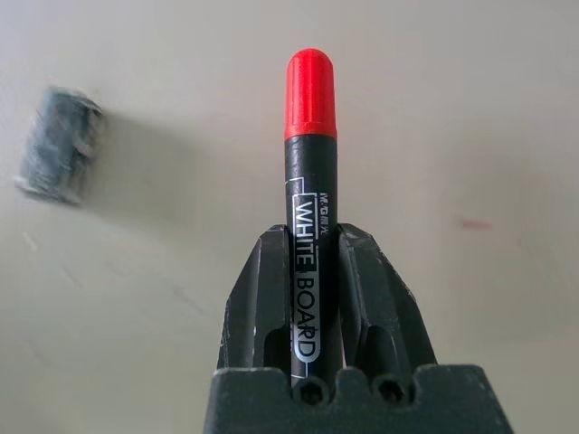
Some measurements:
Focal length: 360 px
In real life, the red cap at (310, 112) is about twenty-seven millimetres long.
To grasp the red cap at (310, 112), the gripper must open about fifteen millimetres.
